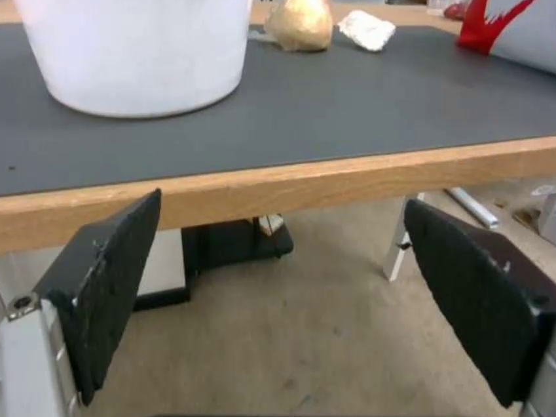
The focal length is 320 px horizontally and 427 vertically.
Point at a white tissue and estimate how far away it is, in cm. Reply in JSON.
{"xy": [369, 32], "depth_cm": 45.9}
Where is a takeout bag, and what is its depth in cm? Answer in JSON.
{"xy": [518, 17], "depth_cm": 43.5}
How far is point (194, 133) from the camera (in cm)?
25.1
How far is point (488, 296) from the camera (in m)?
0.085
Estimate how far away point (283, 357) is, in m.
1.015
